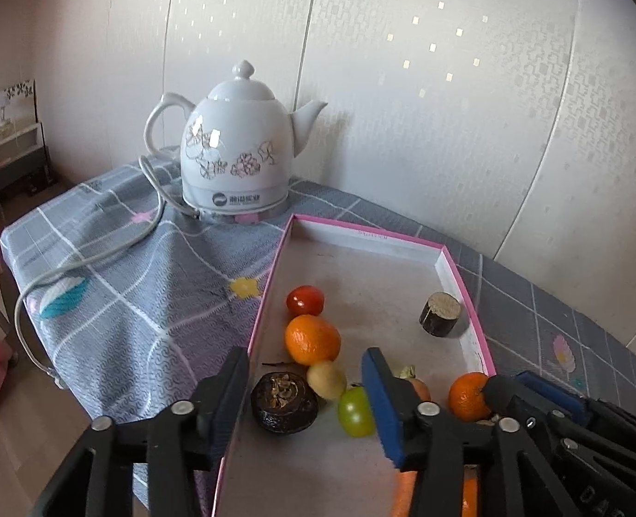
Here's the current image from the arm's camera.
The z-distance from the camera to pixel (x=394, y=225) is 406 mm.
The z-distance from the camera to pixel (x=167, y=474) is 44 mm.
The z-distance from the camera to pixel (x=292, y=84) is 418 mm.
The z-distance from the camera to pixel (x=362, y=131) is 412 mm.
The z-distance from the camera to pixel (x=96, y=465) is 40 mm.
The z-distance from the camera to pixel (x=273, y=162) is 319 mm.
